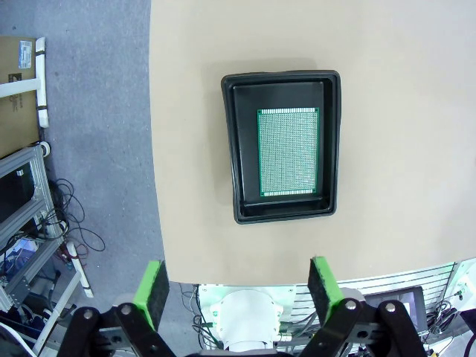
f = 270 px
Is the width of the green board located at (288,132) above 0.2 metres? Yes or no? no
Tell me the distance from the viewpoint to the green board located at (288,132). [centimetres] 34 centimetres
